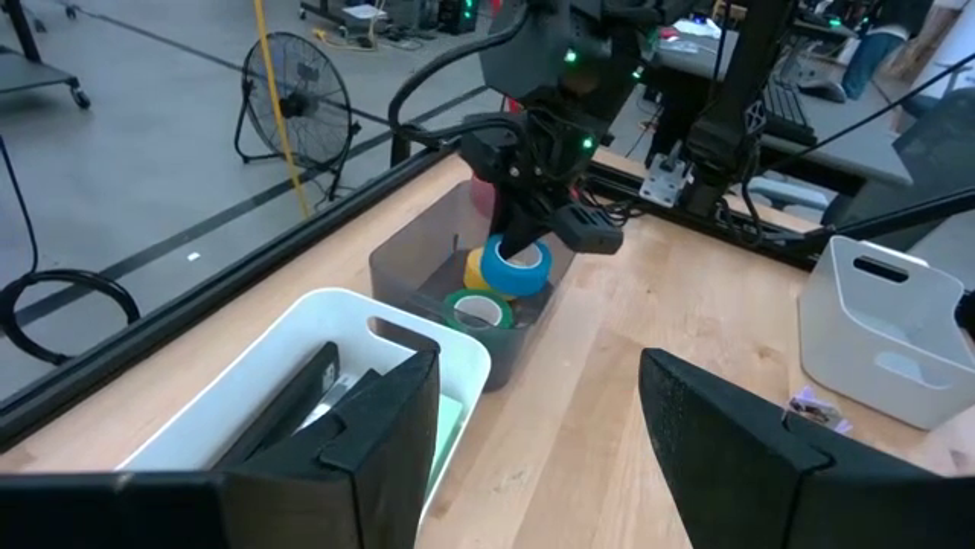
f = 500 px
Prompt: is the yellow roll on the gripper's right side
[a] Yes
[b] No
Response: [b]

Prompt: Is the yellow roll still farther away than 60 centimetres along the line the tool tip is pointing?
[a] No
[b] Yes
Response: [a]

